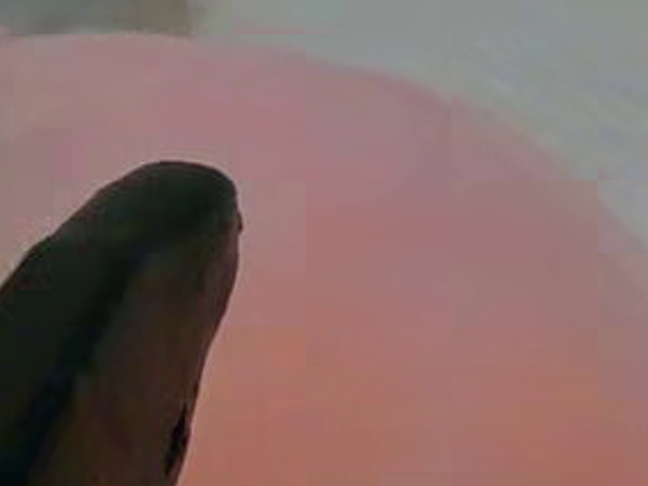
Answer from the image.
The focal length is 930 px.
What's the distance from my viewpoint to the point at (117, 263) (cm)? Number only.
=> 7.9
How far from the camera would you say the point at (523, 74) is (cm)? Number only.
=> 67.0
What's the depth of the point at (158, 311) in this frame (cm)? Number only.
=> 8.4
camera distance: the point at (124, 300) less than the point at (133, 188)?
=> yes
